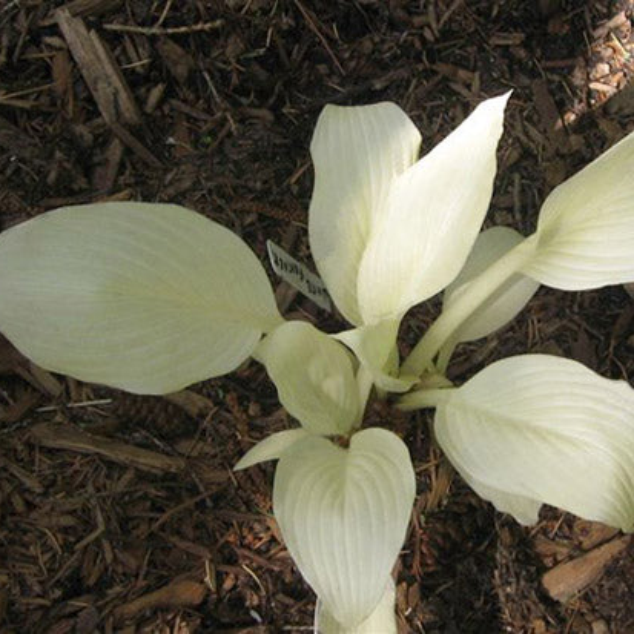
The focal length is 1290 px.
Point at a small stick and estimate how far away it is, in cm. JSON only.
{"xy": [166, 28], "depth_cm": 80.3}
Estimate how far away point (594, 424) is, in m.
0.626
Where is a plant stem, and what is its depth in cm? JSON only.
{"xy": [465, 306], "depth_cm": 69.5}
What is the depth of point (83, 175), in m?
0.793
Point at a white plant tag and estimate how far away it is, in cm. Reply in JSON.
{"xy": [298, 277], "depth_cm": 71.1}
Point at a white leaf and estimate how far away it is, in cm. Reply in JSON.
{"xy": [432, 217], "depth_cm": 64.4}
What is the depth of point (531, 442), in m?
0.633
